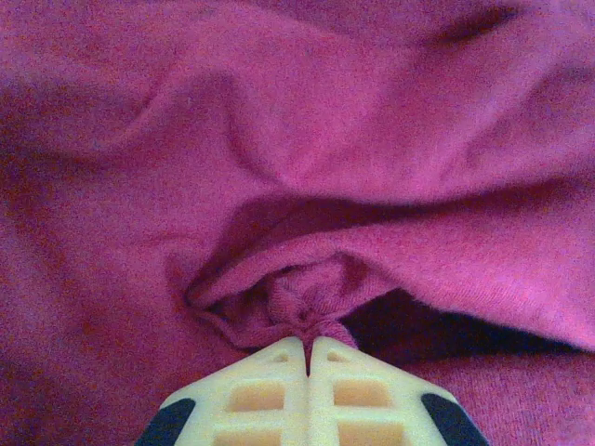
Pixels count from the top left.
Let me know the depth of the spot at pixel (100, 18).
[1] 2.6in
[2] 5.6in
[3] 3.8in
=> 3
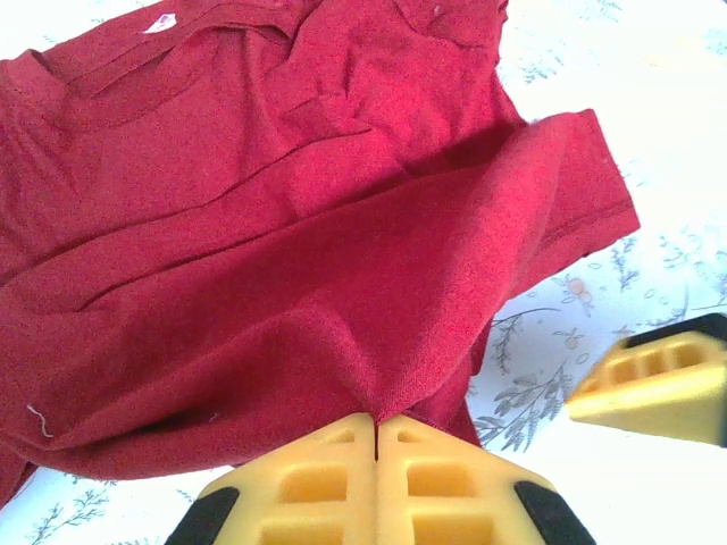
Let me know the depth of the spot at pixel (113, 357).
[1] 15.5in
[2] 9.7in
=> 2
